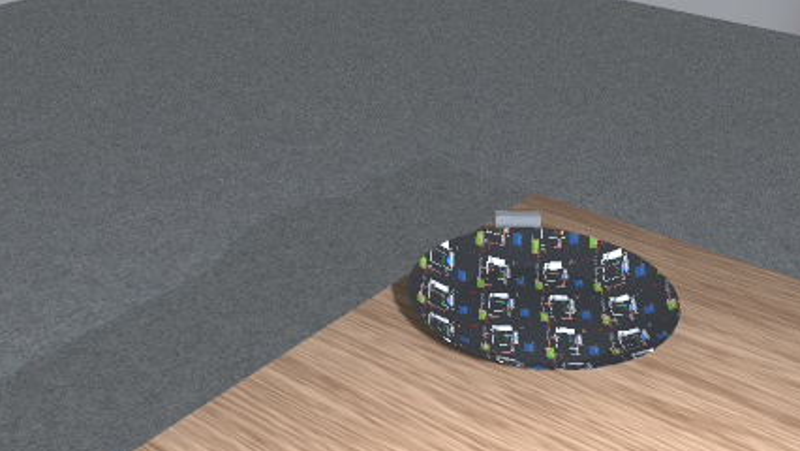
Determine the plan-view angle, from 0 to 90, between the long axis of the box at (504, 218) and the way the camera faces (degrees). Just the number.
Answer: 89
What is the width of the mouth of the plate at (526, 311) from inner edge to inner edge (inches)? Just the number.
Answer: 10.8
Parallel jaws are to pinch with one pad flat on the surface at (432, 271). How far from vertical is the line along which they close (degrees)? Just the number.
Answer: 30
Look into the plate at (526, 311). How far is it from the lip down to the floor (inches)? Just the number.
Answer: 1.0
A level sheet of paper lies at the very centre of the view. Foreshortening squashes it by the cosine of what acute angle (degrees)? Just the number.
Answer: 62
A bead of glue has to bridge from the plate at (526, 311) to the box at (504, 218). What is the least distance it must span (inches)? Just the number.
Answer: 2.2
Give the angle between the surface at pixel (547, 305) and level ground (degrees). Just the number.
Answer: 0
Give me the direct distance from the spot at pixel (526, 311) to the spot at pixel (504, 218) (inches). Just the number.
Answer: 7.6
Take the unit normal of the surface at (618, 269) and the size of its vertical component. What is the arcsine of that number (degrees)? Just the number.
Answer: 61
